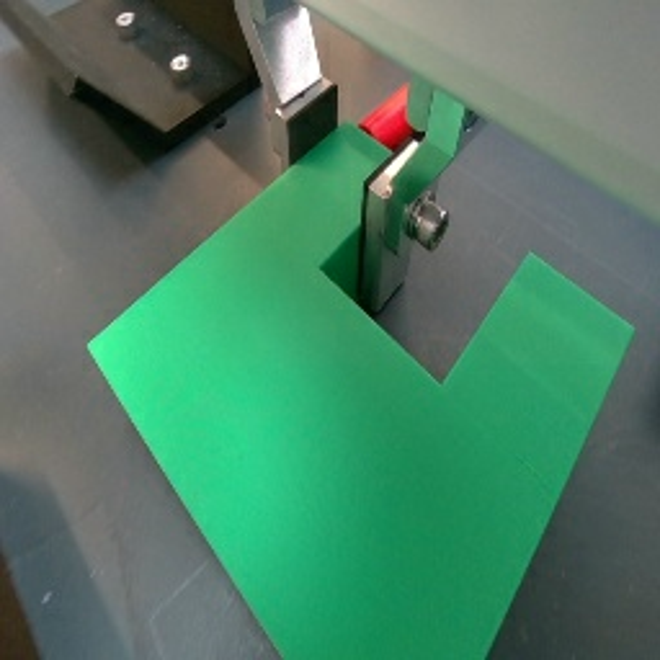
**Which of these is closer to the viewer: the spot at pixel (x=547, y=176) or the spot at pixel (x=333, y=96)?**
The spot at pixel (x=333, y=96).

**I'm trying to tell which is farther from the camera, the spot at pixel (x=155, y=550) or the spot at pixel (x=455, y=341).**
The spot at pixel (x=455, y=341).

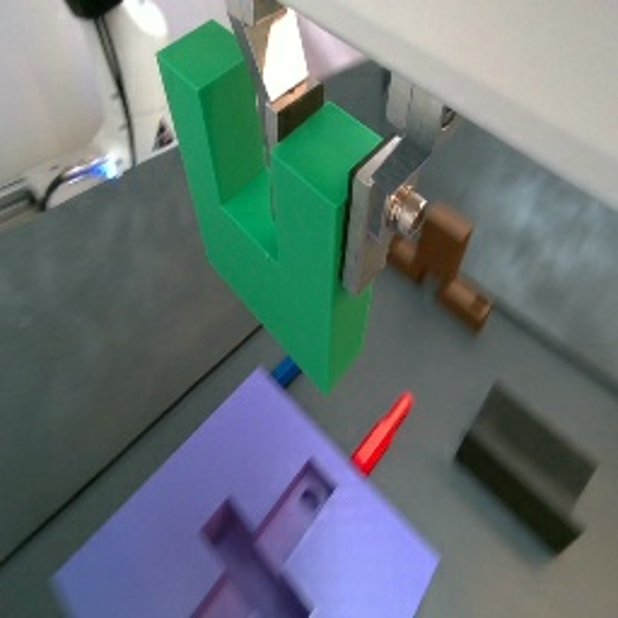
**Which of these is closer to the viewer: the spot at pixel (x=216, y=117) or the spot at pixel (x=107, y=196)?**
The spot at pixel (x=216, y=117).

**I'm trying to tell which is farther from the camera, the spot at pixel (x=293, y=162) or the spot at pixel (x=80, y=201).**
The spot at pixel (x=80, y=201).

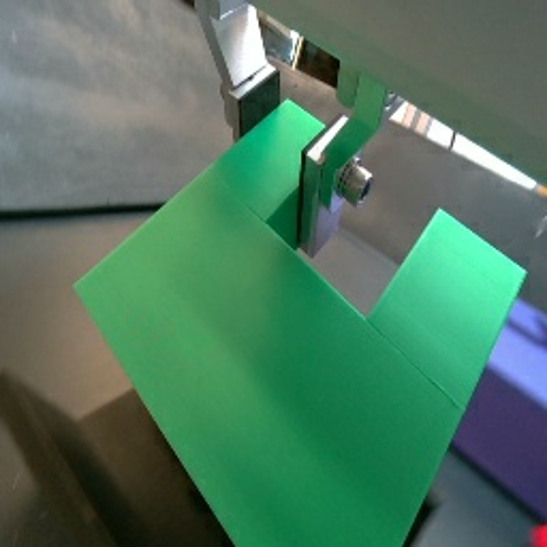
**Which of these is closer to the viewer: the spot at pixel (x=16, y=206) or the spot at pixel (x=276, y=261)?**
The spot at pixel (x=276, y=261).

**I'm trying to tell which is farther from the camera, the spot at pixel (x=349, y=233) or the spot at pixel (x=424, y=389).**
The spot at pixel (x=349, y=233).

